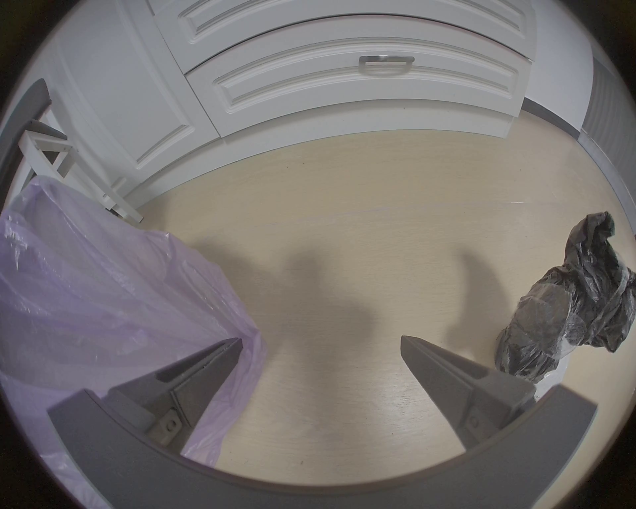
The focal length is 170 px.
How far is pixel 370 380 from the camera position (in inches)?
5.87

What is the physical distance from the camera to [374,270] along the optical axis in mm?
204

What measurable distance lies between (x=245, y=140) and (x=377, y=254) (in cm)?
41.9

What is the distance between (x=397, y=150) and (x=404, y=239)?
218 mm

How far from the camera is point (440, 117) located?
28.5 centimetres

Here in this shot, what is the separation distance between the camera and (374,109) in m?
0.30

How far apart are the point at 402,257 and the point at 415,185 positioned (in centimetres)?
14.0

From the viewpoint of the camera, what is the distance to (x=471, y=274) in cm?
17.1

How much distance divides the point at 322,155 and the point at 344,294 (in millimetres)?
296

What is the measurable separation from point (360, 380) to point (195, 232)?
0.39 meters

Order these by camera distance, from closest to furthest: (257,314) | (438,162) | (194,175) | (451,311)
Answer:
1. (451,311)
2. (257,314)
3. (438,162)
4. (194,175)

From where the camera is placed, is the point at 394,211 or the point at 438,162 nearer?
the point at 394,211

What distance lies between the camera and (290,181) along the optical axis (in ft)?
1.04

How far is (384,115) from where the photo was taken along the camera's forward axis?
309 millimetres

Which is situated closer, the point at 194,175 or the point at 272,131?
the point at 272,131

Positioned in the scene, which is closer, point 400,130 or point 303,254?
point 303,254

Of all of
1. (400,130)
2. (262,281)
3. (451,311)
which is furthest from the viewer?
(400,130)

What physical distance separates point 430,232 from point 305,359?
8.92 inches

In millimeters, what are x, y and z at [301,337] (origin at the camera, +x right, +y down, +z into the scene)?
(-19, 95, 186)

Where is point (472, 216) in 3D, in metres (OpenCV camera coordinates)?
(0.235, -0.059, 0.204)

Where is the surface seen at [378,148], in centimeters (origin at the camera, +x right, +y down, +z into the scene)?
(12.6, -22.2, 31.4)

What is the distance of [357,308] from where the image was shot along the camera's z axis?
18.8 cm

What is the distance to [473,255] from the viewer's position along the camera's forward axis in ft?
0.59
